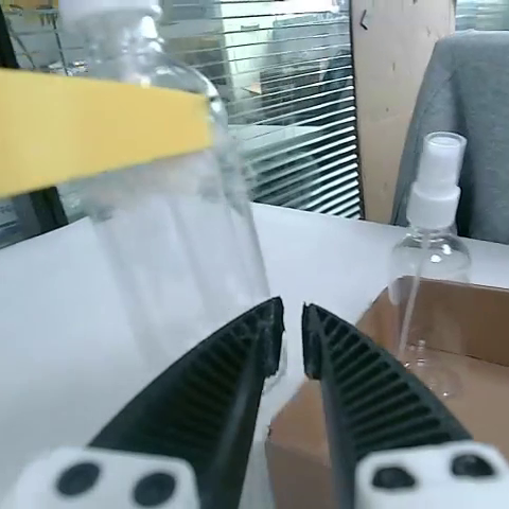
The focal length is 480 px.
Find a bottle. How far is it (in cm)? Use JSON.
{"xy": [433, 253], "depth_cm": 25.2}
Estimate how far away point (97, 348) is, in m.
0.378
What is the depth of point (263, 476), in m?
0.250
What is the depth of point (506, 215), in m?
0.504
